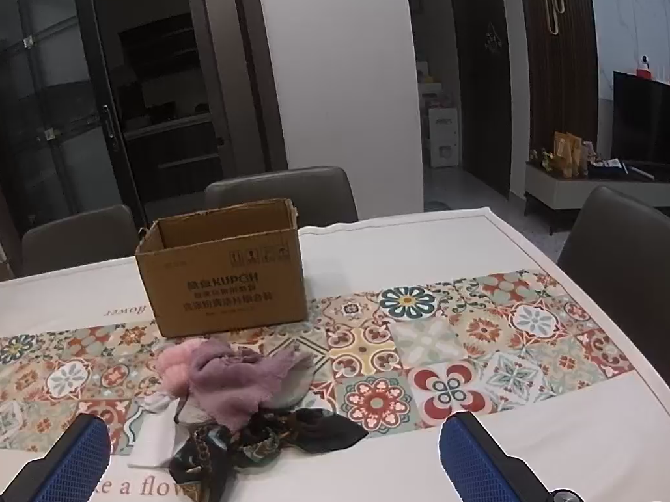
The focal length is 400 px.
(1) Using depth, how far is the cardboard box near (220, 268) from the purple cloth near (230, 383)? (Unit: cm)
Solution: Estimated: 18.0 centimetres.
